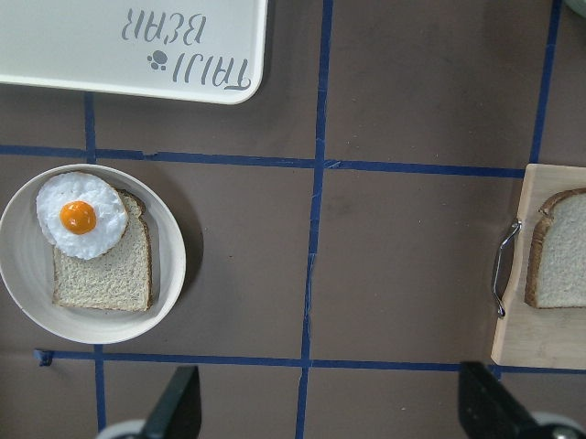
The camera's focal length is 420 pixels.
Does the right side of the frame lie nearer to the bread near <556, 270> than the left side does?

yes

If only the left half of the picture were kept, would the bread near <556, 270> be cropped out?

yes

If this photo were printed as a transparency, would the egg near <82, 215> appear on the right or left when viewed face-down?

right

